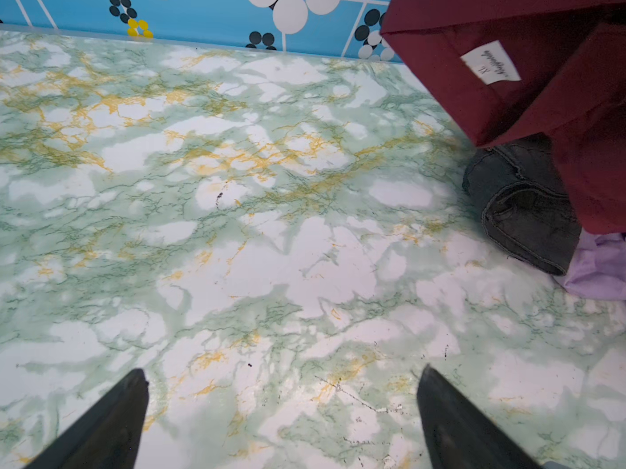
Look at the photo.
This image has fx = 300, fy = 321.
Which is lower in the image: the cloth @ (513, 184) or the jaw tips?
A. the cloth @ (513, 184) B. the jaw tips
B
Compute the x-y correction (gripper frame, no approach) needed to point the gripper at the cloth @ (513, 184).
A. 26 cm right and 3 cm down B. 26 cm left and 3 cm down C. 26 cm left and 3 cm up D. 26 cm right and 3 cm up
A
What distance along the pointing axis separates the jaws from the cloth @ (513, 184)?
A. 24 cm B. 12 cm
A
